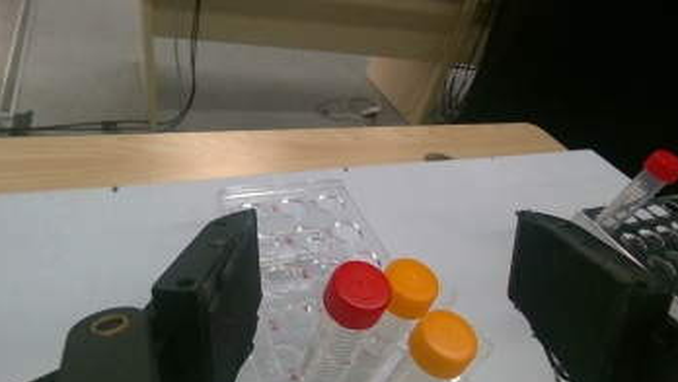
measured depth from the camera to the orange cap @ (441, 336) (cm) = 13.7
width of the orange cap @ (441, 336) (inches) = 0.8
